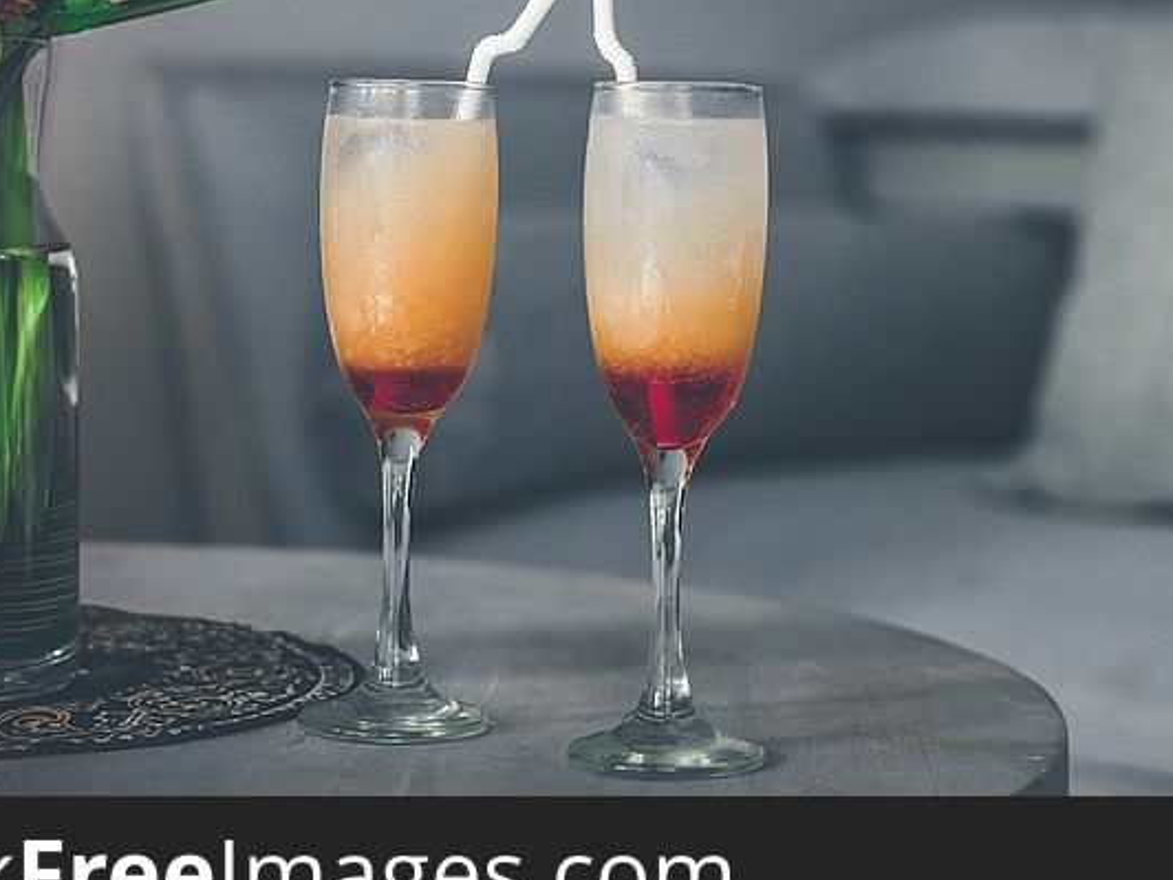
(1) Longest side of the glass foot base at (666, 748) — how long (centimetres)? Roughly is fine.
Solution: 6 centimeters.
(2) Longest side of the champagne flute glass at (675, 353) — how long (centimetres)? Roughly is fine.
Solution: 21 centimeters.
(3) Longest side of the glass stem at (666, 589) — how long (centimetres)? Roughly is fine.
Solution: 8 centimeters.
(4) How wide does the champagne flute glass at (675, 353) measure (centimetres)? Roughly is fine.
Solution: 5 centimeters.
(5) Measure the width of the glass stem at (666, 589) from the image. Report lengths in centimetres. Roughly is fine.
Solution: 1 centimeter.
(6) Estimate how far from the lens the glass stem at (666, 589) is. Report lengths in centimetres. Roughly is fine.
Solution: 101 centimeters.
